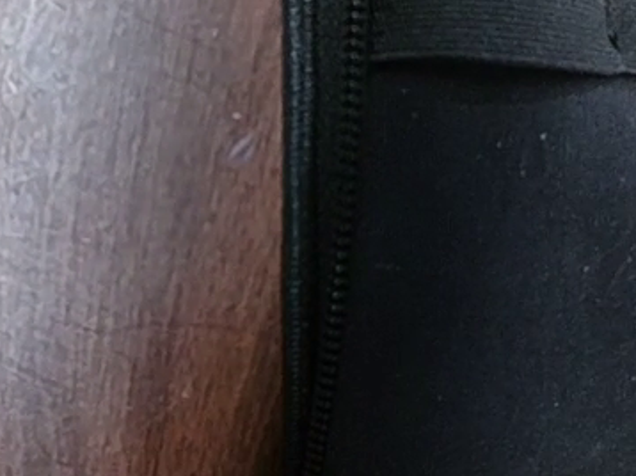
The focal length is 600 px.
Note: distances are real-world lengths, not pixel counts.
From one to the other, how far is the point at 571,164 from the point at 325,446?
63 mm

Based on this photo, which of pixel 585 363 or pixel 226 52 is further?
pixel 585 363

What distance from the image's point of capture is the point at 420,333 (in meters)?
0.095

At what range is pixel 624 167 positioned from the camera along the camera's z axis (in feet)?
0.325

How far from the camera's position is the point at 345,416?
0.312 ft

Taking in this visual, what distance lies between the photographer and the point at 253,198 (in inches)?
3.46

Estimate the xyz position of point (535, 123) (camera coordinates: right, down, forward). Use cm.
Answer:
(3.6, -1.9, 9.4)

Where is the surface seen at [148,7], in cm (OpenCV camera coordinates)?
(-2.4, -3.3, 8.0)

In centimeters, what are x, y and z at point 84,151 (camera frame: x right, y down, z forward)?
(-3.3, -1.2, 8.1)

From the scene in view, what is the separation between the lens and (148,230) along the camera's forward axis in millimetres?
85

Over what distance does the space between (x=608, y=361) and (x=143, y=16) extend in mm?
101

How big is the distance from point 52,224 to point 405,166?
0.175ft

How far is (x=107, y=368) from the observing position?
8.8cm

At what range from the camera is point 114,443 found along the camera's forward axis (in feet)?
0.295

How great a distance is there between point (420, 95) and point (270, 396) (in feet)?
0.172

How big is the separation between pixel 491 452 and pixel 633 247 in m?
0.046

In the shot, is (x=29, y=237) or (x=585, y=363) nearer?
(x=29, y=237)

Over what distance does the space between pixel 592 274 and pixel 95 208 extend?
0.084 metres

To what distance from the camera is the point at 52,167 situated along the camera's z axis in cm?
8.1

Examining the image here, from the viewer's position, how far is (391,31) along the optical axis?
0.085 metres
